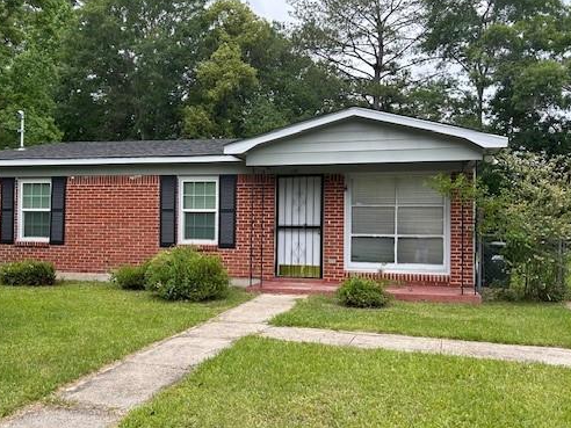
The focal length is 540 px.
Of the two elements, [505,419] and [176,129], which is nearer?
[505,419]

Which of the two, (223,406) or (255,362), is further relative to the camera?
(255,362)

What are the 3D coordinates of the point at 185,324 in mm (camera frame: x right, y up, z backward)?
(-1289, -1414, -6877)

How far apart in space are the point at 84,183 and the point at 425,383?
29.7ft

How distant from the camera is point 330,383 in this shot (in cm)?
447

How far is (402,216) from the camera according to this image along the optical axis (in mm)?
10274

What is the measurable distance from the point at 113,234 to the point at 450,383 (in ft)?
27.8

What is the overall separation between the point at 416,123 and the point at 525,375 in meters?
5.22

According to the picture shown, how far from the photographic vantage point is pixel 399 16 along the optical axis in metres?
30.1

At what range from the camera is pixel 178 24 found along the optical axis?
102 ft

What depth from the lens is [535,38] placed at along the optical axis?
88.3ft

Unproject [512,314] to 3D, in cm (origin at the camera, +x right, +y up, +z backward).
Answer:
(326, -145, -790)

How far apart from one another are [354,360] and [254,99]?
2466 cm

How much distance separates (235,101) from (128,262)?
18.7 metres

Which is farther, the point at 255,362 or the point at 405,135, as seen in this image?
the point at 405,135

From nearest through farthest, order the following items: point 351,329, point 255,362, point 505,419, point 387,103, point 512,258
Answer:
1. point 505,419
2. point 255,362
3. point 351,329
4. point 512,258
5. point 387,103

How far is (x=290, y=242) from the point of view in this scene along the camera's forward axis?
10.8 meters

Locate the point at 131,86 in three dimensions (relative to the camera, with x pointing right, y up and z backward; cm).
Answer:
(-874, 725, -3062)

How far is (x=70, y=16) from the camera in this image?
85.9 feet

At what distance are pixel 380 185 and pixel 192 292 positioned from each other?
13.7ft

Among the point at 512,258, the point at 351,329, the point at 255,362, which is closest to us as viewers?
the point at 255,362

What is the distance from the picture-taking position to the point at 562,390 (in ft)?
14.5

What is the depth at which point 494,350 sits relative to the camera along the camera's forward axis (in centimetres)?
576
